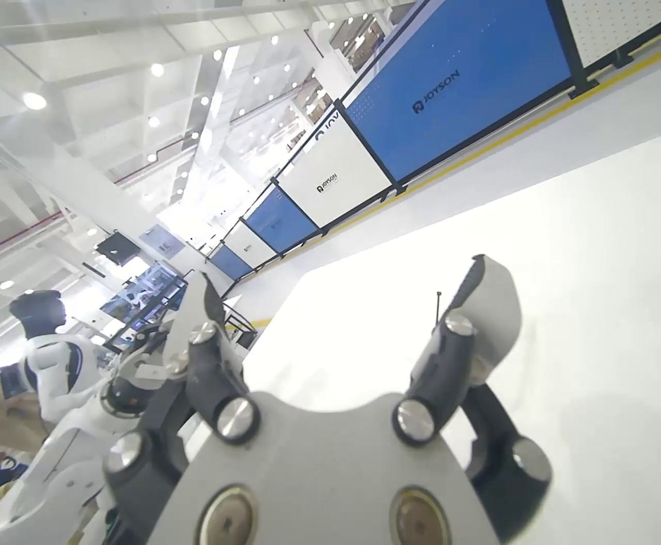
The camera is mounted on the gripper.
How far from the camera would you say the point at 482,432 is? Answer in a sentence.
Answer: The point at 482,432 sits 7 cm from the camera.
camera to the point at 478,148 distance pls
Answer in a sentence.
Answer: The distance from the camera to the point at 478,148 is 207 cm.
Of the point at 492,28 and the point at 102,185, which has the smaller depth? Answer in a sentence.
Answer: Between the point at 492,28 and the point at 102,185, the one that comes first in depth is the point at 492,28.
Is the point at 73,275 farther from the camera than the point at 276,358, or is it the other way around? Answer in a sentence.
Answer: Checking the point at 73,275 against the point at 276,358, the farther from the camera turns out to be the point at 73,275.
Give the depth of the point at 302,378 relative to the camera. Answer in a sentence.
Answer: Relative to the camera, the point at 302,378 sits at a depth of 44 cm.
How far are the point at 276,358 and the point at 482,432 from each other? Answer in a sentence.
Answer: The distance separating the point at 276,358 and the point at 482,432 is roughly 56 cm.
